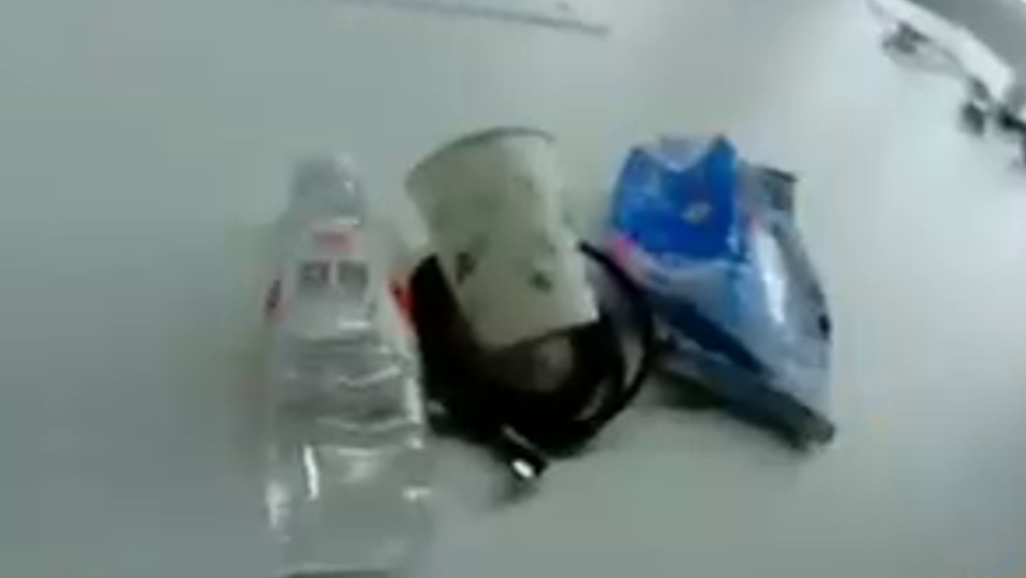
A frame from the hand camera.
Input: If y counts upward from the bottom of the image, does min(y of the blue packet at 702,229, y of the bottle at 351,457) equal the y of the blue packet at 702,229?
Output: no
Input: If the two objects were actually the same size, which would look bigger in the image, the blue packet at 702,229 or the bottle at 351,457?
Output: the bottle
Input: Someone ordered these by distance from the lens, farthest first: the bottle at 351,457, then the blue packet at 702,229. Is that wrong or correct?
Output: wrong
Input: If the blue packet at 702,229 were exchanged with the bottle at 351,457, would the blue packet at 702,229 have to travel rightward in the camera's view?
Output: no
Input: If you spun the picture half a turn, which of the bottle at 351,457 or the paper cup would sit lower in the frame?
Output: the paper cup
